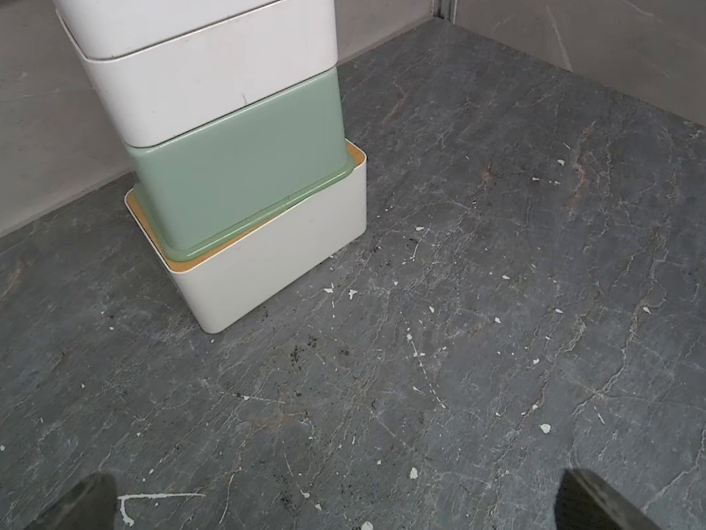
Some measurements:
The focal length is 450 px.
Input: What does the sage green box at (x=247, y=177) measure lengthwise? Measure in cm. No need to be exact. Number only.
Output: 18
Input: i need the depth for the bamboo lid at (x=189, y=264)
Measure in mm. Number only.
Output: 374
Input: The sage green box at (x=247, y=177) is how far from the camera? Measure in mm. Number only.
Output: 370
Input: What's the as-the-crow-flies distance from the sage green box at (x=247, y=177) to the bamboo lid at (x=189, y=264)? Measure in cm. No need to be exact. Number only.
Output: 8
